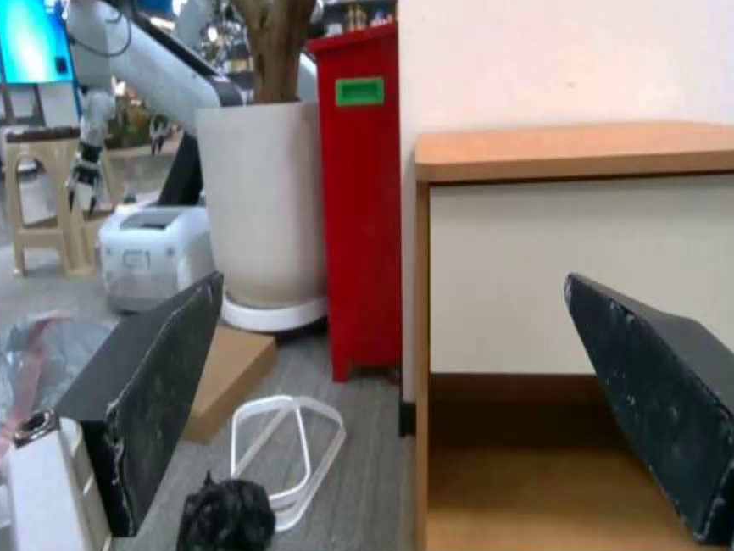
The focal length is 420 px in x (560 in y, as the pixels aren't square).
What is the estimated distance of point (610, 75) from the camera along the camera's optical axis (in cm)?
63.6

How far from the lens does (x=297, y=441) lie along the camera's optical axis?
812 millimetres

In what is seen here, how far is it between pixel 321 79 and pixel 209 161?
355mm

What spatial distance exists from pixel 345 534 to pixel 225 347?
523mm

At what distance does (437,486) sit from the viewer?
24.31 inches

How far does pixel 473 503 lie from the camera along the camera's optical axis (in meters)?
0.589

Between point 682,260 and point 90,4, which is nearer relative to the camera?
point 682,260

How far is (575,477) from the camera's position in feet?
2.035

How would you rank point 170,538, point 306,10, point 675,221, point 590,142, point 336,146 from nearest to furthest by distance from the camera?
point 675,221 → point 590,142 → point 170,538 → point 336,146 → point 306,10

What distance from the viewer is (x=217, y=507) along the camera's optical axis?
561 mm

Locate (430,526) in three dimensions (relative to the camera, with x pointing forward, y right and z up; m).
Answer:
(0.559, 0.085, -0.252)

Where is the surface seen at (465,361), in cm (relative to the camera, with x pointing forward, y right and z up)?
(42.1, 9.9, -6.5)

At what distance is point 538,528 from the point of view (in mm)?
552

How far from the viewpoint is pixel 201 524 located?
0.545 meters

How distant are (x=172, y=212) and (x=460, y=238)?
4.012ft

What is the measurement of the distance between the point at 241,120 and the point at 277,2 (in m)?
0.247

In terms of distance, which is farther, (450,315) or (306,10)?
(306,10)

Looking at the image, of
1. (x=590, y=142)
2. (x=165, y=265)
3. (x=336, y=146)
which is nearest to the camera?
(x=590, y=142)

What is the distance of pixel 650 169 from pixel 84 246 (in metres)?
1.997

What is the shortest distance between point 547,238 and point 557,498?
34.7 centimetres

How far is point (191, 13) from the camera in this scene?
151.5 centimetres

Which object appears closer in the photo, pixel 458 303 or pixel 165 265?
pixel 458 303

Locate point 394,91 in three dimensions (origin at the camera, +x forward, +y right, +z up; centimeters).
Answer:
(81.8, 5.4, 26.9)
